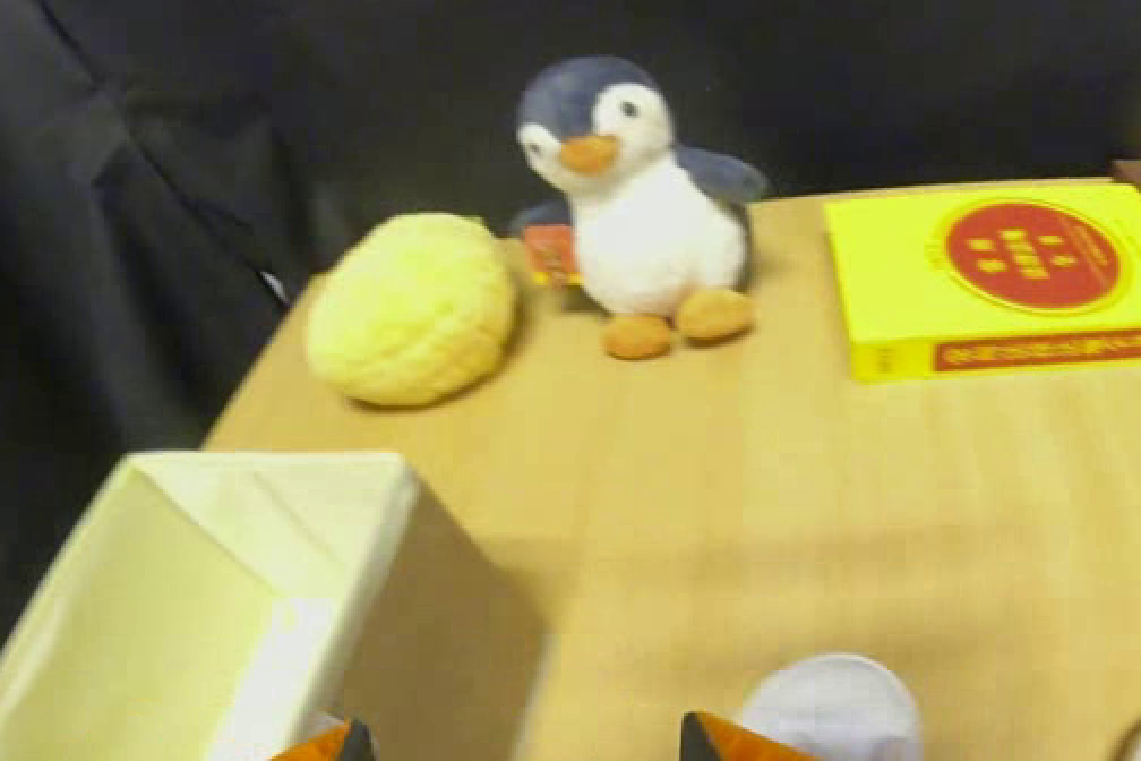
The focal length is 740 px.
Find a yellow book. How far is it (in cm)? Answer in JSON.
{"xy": [1006, 277], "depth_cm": 38.2}
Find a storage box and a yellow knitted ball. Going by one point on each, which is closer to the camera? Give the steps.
Storage box: pixel (272, 599), depth ~ 41.6 cm
Yellow knitted ball: pixel (413, 311), depth ~ 49.8 cm
Comparison: 41.6 < 49.8
Answer: storage box
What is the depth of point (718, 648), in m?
0.339
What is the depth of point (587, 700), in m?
0.344
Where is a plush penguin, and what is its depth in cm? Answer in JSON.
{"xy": [655, 191], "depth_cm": 44.7}
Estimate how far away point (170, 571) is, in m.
0.358
